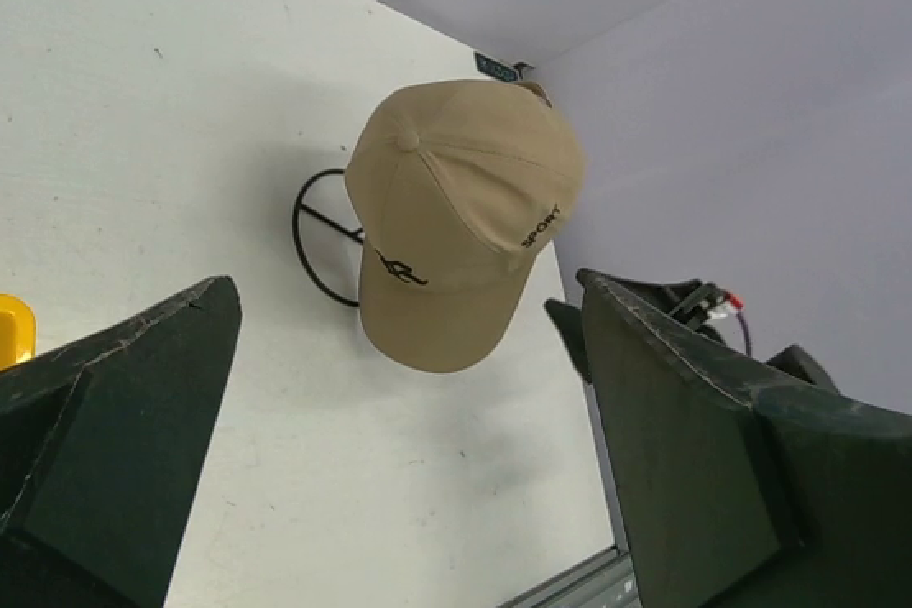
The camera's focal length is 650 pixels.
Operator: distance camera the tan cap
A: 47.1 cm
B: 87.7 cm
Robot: A: 47.1 cm
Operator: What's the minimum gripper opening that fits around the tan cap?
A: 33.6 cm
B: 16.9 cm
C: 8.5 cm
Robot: B: 16.9 cm
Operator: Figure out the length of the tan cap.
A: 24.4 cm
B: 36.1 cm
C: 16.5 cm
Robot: A: 24.4 cm
